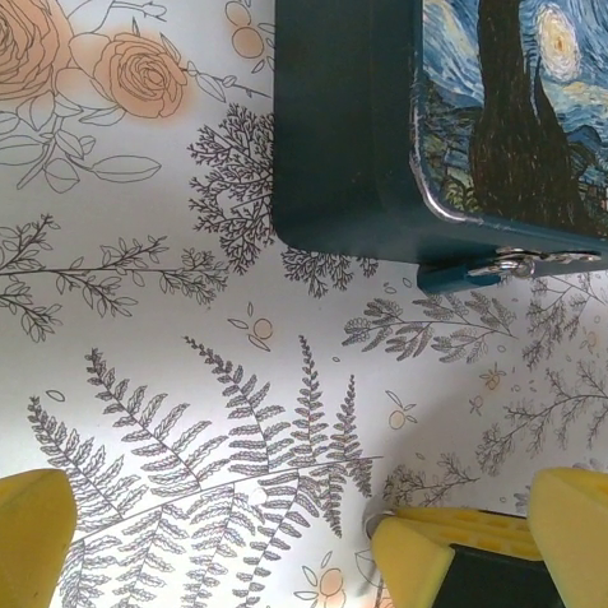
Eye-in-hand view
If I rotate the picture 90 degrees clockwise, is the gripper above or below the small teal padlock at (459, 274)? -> Above
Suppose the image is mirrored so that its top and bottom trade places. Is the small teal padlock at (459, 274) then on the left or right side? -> Right
